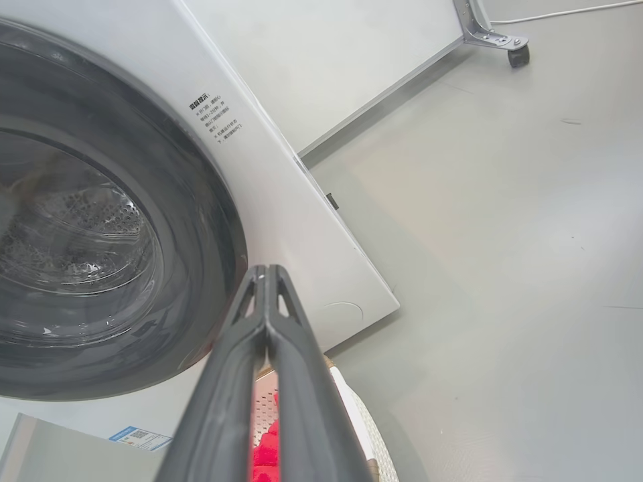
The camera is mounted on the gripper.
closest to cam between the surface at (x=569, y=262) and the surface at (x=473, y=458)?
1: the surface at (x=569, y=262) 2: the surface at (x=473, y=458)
2
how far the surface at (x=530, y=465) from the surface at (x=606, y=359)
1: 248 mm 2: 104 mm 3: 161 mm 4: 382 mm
3
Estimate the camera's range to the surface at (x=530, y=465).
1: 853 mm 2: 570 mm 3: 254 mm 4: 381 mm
4
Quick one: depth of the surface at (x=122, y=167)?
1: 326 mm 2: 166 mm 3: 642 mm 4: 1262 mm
1
